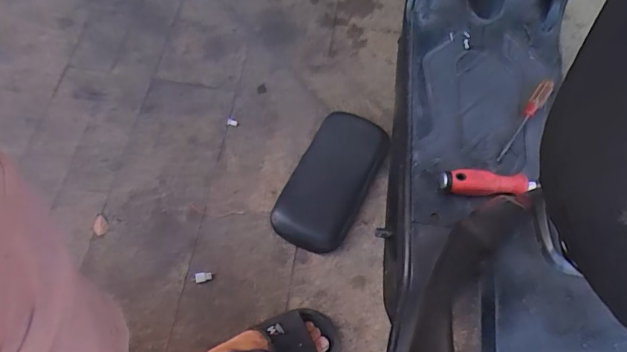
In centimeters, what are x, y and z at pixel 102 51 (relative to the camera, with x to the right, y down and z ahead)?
(-50.7, -29.8, 108.5)

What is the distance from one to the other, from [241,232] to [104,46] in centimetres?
58.7

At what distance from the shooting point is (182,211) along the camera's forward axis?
895 mm

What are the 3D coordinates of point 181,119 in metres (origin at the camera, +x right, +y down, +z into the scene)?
(-0.284, -0.122, 0.966)

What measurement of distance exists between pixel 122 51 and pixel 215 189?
0.418 metres

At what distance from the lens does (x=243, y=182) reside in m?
0.924

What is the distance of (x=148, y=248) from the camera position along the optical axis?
86.5cm

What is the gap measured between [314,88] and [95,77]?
1.567ft

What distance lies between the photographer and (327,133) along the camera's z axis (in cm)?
96.8

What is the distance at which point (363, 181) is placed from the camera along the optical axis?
3.124 ft

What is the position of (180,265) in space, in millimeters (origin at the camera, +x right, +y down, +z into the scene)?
(-255, 171, 853)

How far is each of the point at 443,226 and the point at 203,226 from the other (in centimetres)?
50.2

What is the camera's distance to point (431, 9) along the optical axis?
0.778 meters

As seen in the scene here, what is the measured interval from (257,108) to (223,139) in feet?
0.376

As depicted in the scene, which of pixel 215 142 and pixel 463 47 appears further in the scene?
pixel 215 142

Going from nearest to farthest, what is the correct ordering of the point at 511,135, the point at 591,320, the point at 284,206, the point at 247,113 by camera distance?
the point at 591,320
the point at 511,135
the point at 284,206
the point at 247,113

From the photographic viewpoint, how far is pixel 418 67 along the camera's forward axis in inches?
27.78

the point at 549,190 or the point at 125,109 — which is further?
the point at 125,109

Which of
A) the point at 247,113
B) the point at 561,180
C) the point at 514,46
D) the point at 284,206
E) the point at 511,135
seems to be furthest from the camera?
the point at 247,113

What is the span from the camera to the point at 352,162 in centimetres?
95.8

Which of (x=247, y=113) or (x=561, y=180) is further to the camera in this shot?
(x=247, y=113)

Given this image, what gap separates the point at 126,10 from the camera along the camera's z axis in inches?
44.81

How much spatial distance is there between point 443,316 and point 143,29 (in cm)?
101.8
